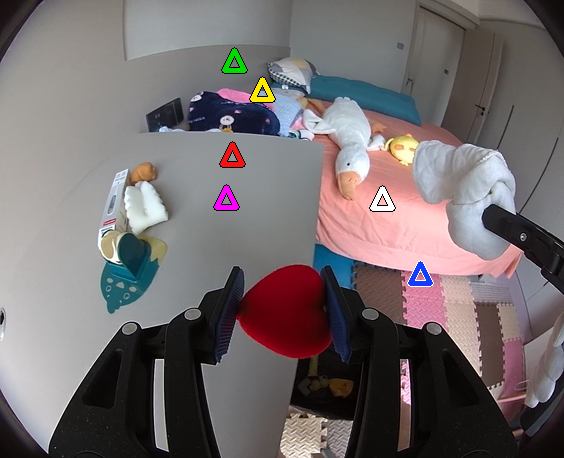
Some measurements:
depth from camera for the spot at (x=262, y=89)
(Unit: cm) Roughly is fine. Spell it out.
one hundred forty-six centimetres
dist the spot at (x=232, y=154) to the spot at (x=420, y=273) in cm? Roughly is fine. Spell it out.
one hundred eighteen centimetres
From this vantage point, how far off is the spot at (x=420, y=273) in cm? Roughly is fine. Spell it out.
one hundred five centimetres
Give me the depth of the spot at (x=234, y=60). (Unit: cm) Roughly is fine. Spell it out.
eighty-seven centimetres
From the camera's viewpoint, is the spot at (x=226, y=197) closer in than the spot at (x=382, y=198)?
yep
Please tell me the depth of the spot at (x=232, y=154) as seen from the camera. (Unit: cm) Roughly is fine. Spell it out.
thirty-six centimetres
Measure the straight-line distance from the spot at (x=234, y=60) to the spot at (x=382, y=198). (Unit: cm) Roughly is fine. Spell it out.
ninety-nine centimetres
